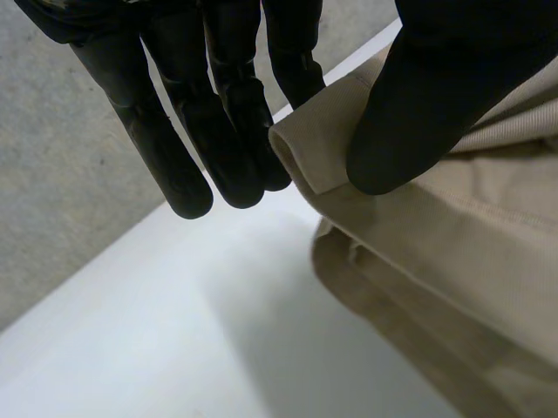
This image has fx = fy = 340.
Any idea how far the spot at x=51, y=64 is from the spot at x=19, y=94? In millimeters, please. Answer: 54
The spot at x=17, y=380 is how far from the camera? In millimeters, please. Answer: 331
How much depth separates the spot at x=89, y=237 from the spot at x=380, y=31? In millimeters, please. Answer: 144
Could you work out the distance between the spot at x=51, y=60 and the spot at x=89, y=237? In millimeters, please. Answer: 238
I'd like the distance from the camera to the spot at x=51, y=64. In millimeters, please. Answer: 427
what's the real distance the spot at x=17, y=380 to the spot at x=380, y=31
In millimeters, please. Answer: 739
